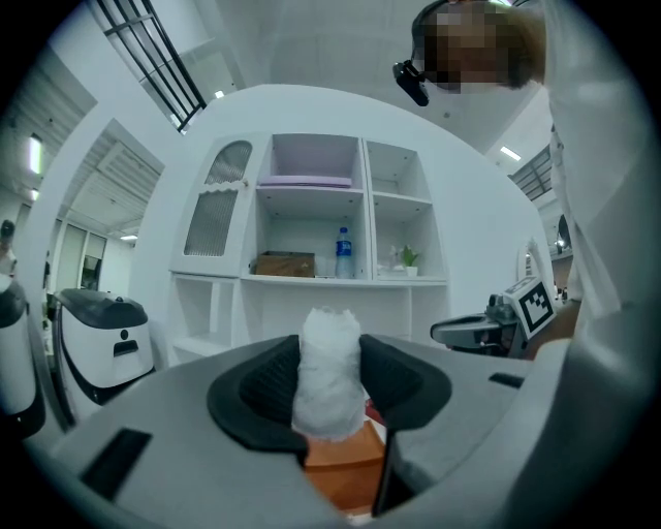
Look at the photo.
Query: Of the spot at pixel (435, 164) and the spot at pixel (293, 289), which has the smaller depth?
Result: The spot at pixel (293, 289) is in front.
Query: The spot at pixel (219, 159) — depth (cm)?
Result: 52.7 centimeters or so.
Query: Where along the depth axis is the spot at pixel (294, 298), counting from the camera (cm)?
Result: Depth: 70.9 centimeters.
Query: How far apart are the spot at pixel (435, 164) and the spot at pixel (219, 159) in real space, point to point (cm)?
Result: Around 134.7 centimeters.
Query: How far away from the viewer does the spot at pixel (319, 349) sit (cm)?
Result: 8.2 centimeters.
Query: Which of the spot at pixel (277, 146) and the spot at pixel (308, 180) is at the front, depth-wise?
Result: That's the spot at pixel (308, 180).
